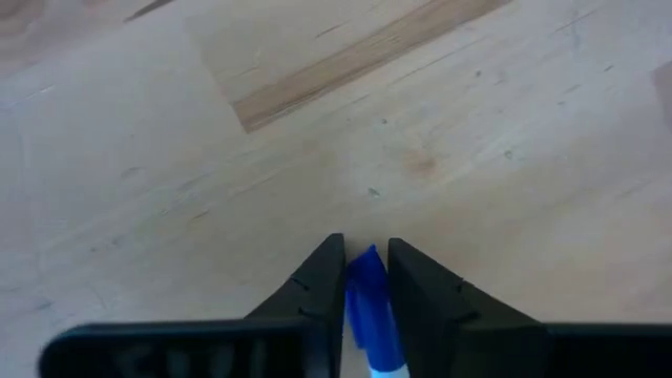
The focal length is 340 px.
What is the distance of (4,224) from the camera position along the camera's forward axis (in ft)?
0.29

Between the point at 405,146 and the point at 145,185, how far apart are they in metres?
0.07

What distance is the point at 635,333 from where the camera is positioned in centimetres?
3.7

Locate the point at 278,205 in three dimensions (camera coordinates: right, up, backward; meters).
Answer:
(-0.017, -0.004, -0.096)

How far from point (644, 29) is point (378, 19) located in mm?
83

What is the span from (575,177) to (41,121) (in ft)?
0.51

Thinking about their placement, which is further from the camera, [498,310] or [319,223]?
[319,223]

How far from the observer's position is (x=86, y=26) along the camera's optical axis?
0.09 m

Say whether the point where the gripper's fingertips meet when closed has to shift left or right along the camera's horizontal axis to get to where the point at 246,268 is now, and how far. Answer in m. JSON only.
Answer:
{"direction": "left", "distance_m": 0.037}

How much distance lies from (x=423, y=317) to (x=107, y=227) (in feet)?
0.28

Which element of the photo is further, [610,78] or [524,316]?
[610,78]

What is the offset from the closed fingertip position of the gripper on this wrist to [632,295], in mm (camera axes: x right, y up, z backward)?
(88, -16, -3)

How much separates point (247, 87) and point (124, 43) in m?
0.03

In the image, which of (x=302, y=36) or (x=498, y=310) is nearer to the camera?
(x=498, y=310)

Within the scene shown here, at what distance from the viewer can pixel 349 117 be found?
0.10 m

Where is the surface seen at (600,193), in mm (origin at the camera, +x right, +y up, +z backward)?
(83, -1, -108)

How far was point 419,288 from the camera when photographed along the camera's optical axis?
74 mm

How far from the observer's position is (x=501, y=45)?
0.10 meters

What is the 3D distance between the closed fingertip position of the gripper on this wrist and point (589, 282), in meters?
0.07

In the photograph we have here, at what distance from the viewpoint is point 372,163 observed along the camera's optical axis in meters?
0.10

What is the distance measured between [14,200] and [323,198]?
82 millimetres

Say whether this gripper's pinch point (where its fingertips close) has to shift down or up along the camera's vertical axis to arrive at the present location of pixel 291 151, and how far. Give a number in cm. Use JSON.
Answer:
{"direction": "up", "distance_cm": 3.0}

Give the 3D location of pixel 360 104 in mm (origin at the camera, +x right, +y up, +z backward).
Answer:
(6, 25, -96)

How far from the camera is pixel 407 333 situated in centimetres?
8.3

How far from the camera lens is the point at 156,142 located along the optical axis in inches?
3.59
